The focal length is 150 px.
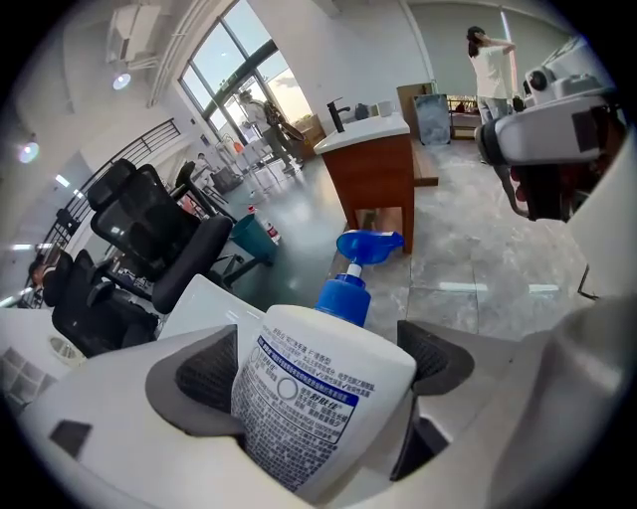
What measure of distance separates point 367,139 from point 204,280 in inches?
29.58

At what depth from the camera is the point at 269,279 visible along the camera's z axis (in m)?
0.953

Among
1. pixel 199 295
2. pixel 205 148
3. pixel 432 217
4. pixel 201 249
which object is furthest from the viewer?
pixel 205 148

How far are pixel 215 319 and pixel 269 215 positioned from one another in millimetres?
1592

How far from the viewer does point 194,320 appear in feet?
0.729

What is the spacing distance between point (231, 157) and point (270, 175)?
2.590m

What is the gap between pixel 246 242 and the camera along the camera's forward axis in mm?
907

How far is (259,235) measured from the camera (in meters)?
0.942

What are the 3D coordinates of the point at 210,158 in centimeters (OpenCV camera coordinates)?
(-399.5, -353.5, 438.3)

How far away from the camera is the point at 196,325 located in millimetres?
215

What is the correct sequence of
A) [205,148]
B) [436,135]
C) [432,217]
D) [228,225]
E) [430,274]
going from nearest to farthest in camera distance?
[228,225]
[430,274]
[432,217]
[436,135]
[205,148]

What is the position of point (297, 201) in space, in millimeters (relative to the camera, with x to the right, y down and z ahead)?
(-220, -568, 1605)

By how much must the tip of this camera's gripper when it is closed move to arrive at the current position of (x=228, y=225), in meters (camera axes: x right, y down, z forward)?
(-0.414, -0.178, 0.515)

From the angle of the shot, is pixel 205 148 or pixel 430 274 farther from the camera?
pixel 205 148

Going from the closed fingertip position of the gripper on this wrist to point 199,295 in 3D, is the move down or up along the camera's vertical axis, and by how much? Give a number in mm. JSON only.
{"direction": "down", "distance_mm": 33}

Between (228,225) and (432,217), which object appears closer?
(228,225)

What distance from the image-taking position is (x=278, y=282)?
0.902m

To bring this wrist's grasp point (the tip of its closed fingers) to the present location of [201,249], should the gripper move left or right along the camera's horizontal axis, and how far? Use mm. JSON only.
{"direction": "left", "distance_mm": 486}

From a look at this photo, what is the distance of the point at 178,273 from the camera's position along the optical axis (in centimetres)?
48.8

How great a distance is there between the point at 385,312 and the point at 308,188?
1.550 meters

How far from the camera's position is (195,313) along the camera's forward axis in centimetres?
23.0

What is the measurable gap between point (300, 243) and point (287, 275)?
27.6 cm

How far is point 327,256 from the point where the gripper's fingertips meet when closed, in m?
0.775

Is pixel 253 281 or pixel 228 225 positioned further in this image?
pixel 253 281

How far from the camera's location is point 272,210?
1.736m

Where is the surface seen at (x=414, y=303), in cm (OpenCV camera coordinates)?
(57.2, 30.2, 76.3)

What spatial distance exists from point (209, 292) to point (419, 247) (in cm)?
119.1
